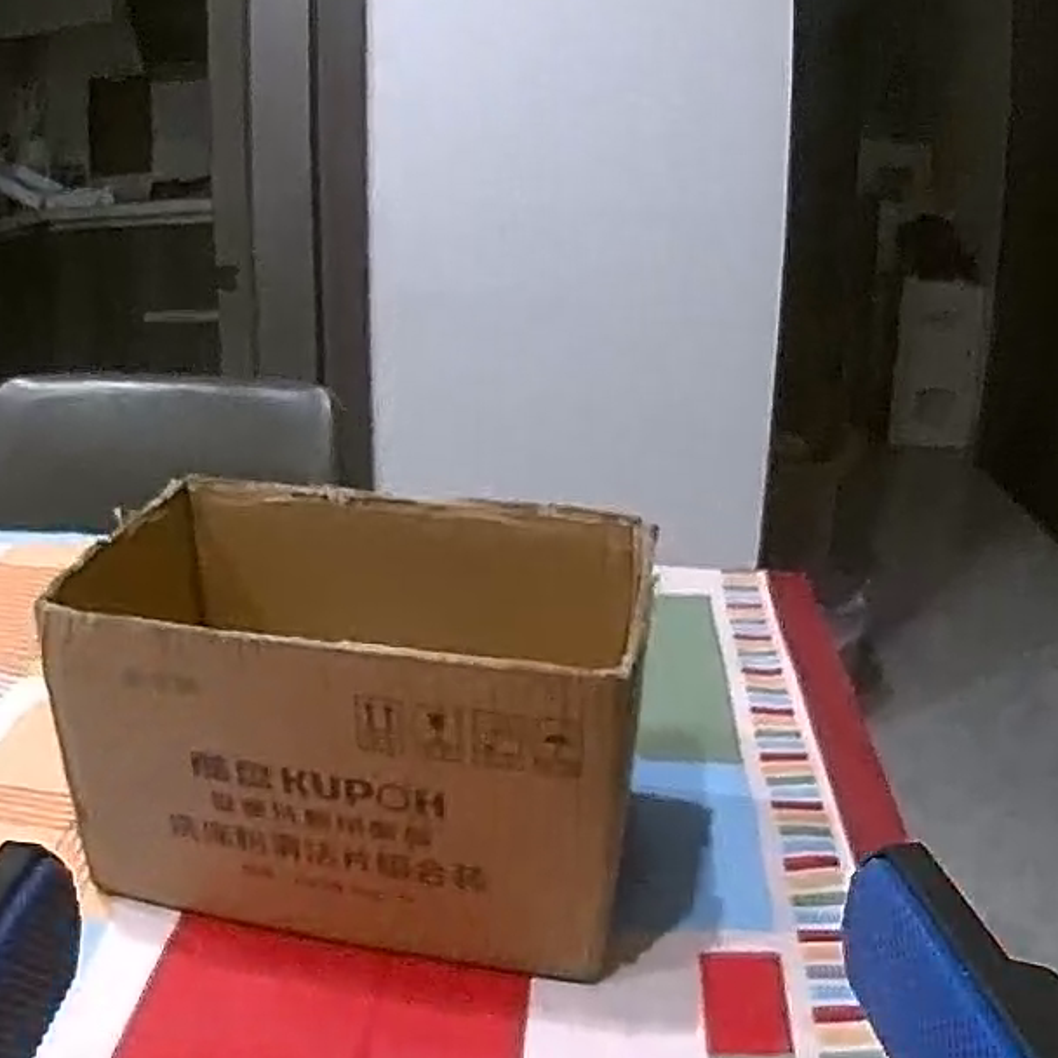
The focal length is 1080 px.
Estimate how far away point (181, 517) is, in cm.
52.5
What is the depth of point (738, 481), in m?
1.583
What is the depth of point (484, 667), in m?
0.362
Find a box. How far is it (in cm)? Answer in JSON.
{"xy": [354, 717], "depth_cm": 38.3}
